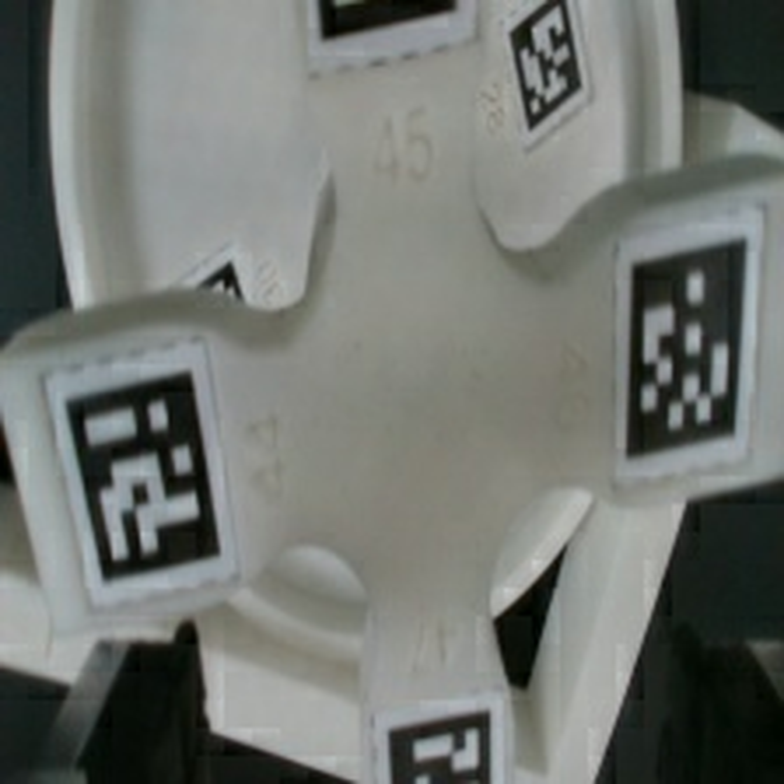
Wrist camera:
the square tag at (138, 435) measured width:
2.4 centimetres.
